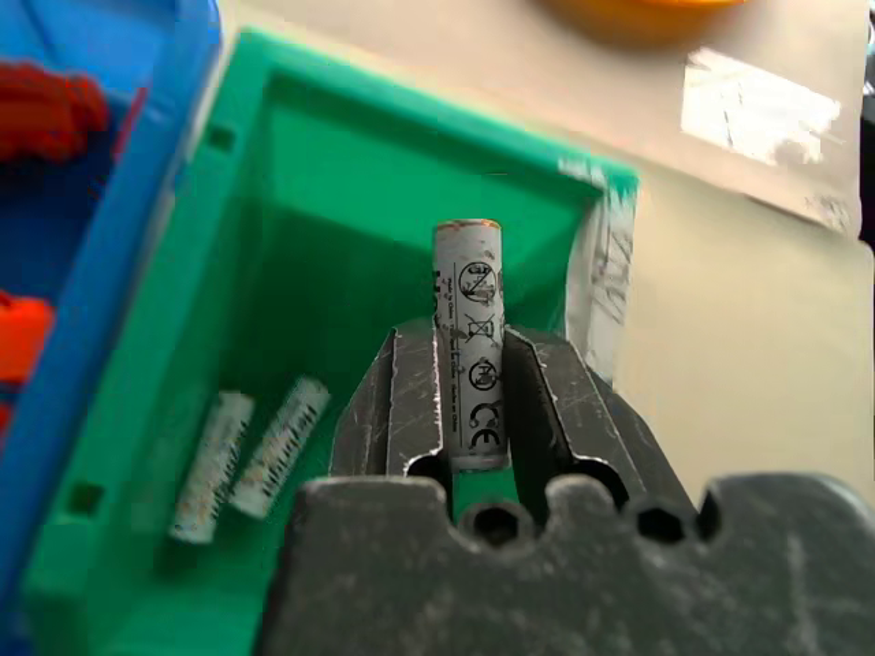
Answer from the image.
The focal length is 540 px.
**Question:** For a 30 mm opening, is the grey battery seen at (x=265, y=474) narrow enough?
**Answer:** yes

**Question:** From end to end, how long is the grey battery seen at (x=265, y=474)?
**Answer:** 52 mm

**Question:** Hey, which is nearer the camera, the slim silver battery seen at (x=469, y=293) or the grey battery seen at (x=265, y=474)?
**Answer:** the slim silver battery

